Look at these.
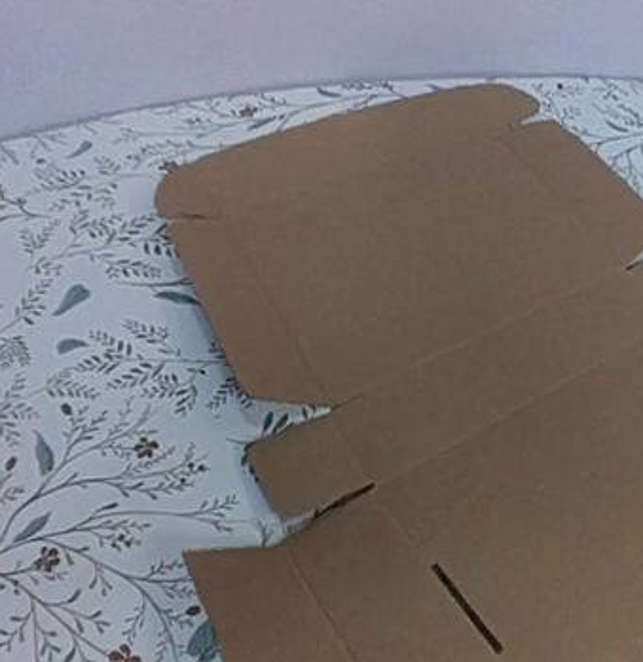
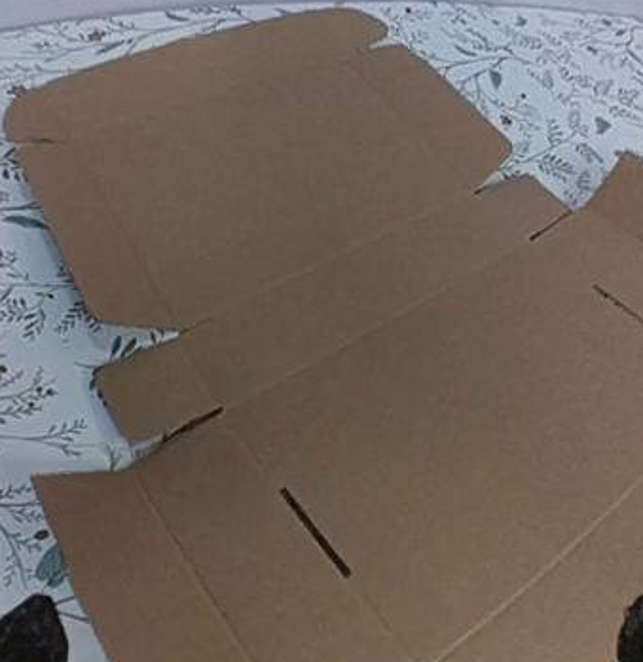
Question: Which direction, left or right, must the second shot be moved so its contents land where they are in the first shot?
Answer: Right.

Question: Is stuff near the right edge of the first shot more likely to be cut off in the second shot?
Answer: No.

